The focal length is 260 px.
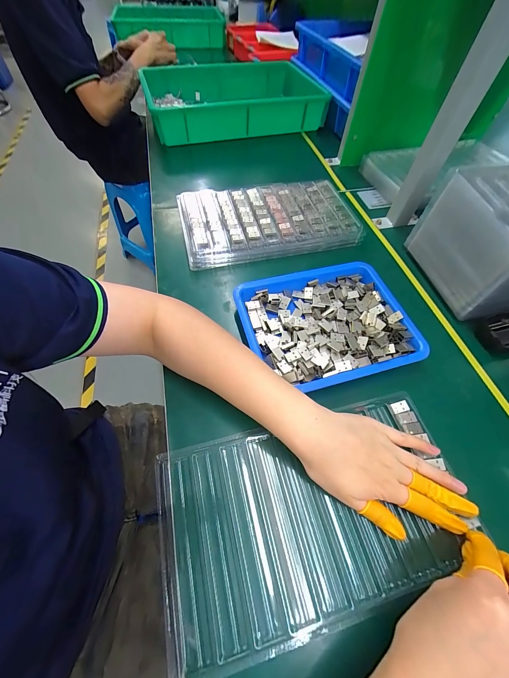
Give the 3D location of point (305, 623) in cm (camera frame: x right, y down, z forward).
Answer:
(4.0, 22.7, 20.9)

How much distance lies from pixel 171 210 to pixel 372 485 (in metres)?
0.530

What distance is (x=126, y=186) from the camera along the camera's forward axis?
1.128 metres

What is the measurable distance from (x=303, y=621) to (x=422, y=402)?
0.823 feet

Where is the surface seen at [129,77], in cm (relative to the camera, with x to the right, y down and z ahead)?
(-39.0, -81.6, 82.2)

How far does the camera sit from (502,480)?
0.298 m

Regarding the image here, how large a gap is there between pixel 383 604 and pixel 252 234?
460mm

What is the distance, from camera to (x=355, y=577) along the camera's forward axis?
22.9cm

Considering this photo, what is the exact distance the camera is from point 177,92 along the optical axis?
75.0 centimetres

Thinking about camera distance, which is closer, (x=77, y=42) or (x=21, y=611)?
(x=21, y=611)

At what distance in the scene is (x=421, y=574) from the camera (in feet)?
0.754

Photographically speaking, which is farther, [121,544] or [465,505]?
[121,544]

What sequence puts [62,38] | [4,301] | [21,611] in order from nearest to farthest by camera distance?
[4,301], [21,611], [62,38]

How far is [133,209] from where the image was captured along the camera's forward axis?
123.8 centimetres

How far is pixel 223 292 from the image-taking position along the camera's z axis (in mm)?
398

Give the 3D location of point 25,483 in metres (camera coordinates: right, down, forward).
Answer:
(-0.195, 0.123, 0.224)

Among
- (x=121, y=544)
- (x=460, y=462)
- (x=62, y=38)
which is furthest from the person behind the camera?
(x=62, y=38)

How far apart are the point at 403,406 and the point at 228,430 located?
20.2 centimetres

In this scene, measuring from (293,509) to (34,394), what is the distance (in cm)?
26.0

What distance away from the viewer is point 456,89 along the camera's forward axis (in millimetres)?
332

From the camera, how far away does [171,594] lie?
22.6cm

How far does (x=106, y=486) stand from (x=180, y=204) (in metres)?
0.465

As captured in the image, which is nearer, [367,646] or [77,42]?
[367,646]
